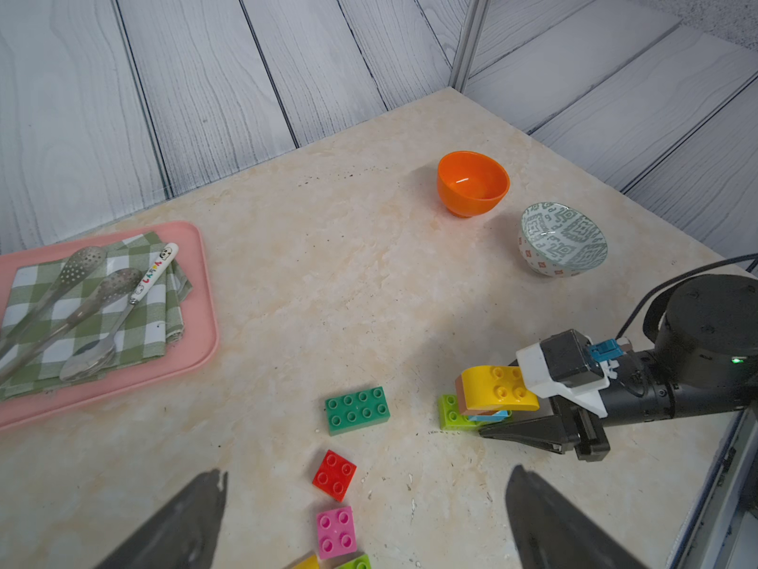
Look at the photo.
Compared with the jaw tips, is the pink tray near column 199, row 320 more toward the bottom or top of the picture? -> top
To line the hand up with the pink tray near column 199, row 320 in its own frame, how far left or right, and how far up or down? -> left: 185 mm, down: 98 mm
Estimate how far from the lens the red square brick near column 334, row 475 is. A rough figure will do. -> 295 mm
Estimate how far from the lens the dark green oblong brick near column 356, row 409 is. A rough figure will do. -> 325 mm
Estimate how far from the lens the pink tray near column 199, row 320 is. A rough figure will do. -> 371 mm
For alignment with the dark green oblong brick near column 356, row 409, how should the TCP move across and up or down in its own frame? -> left: 1 mm, down: 150 mm
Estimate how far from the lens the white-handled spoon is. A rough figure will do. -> 373 mm
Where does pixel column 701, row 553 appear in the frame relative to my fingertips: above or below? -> below
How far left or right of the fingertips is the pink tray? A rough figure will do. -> left: 185 mm
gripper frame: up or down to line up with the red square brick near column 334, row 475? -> down
